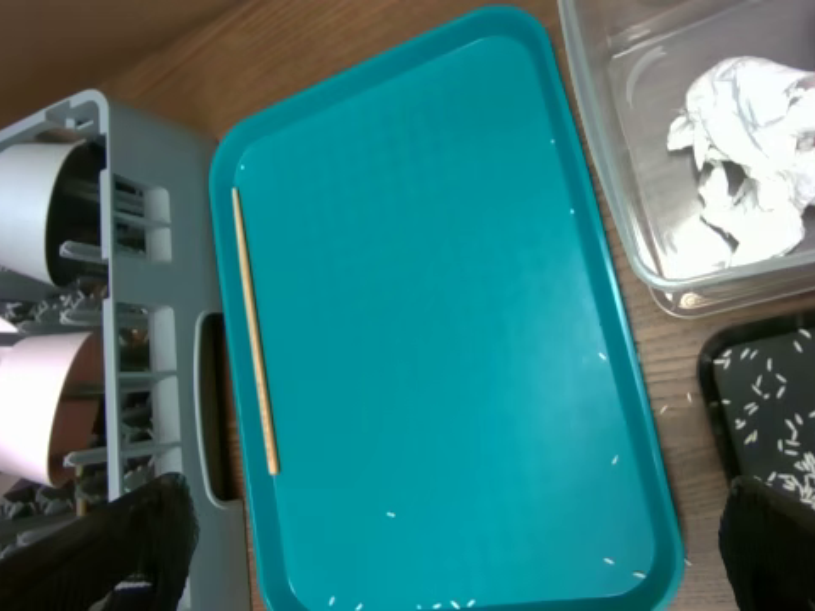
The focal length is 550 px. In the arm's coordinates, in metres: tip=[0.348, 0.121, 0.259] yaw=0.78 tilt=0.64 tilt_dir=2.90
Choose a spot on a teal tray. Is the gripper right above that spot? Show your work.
Teal tray: pixel (466, 493)
Going straight down, the gripper lands at: (610, 402)
Error right in the image ≈ -0.094 m
Error up in the image ≈ -0.064 m
Image right, in the arm's axes = (cos(yaw), sin(yaw)) = (cos(0.78), sin(0.78)) = (0.711, 0.703)
Image up, in the arm's axes = (-sin(yaw), cos(yaw)) = (-0.703, 0.711)
Move = error right · image right + error up · image up = -0.094 · (0.711, 0.703) + (-0.064) · (-0.703, 0.711) = (-0.022, -0.112) m
New position = tip + move = (0.348, 0.121) + (-0.022, -0.112) = (0.326, 0.009) m
Length of the move = √((-0.022)² + (-0.112)²) = 0.114 m
Lined up (within 0.02 m)? 0.114 ≥ 0.02, so no
